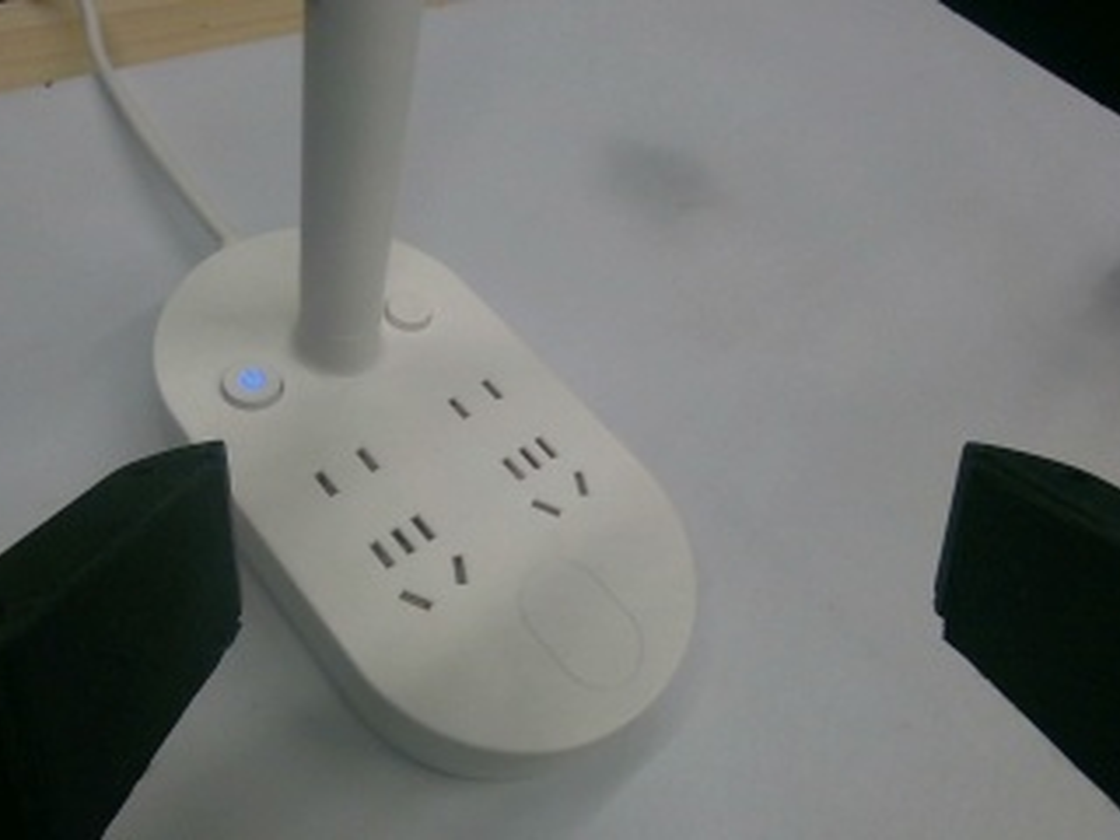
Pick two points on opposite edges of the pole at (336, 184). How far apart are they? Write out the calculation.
True size ≈ 2.1 cm
Endpoints: (302, 183), (396, 187)
Size in the image = √((396 − 302)² + (187 − 183)²) = 94 px
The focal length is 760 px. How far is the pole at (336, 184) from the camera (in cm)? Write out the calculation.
Distance = focal length × true size ÷ size in the image = 760 × 2.1 ÷ 94 = 17.0 cm
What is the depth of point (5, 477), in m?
0.206
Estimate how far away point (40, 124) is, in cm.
28.2
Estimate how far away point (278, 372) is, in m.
0.209
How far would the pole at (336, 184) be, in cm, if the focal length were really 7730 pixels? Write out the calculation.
Distance = focal length × true size ÷ size in the image = 7730 × 2.1 ÷ 94 = 172.7 cm
